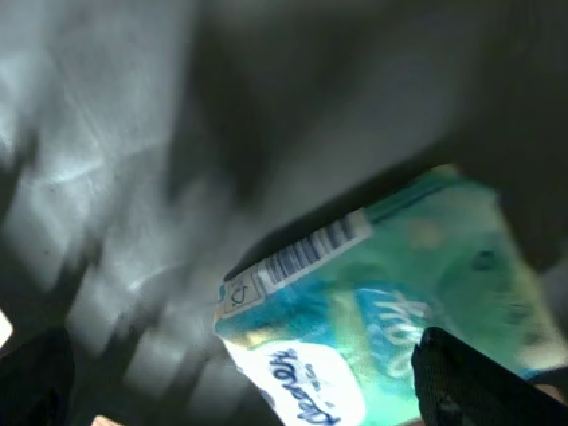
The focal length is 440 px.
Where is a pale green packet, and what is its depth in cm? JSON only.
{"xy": [414, 266], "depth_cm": 9.9}
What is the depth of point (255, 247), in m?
0.130
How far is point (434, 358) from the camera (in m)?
0.083
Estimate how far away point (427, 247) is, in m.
0.097
